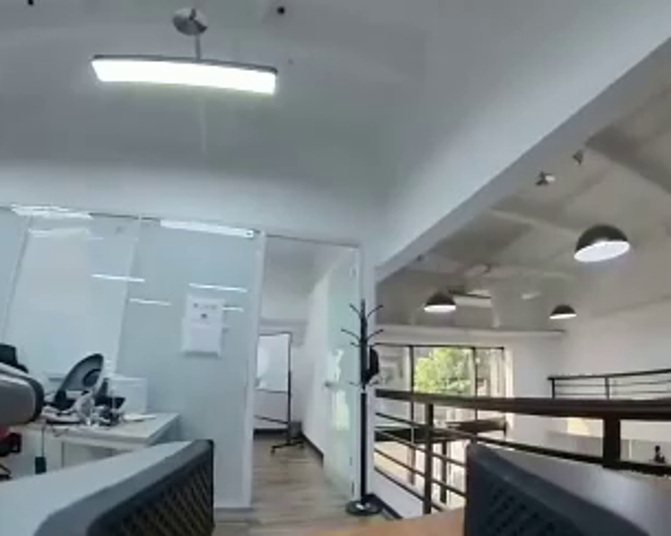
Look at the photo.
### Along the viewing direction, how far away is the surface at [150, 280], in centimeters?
The camera is 255cm from the surface at [150, 280].

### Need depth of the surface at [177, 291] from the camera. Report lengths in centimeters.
Looks like 260cm.

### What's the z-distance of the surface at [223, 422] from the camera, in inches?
I'd estimate 94in.

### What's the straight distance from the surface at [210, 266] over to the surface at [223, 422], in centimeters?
130cm

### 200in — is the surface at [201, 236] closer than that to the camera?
yes

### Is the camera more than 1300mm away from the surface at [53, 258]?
yes

